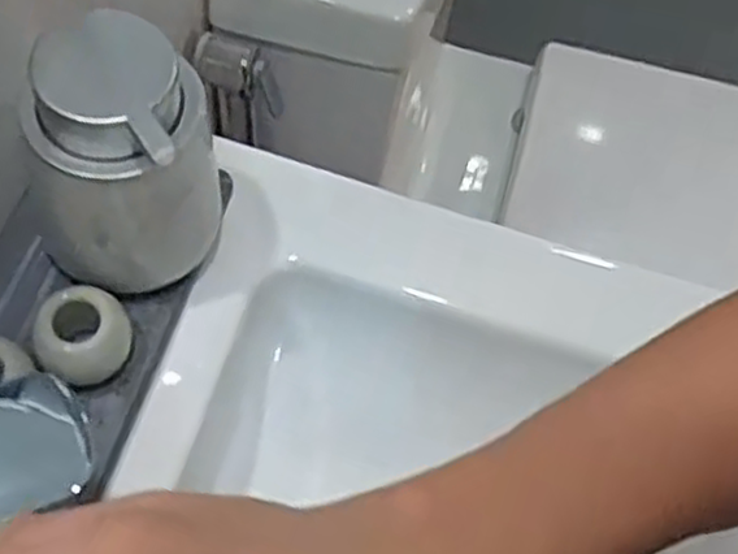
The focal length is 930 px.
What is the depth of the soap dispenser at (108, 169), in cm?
42.2
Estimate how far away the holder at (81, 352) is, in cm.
42.8
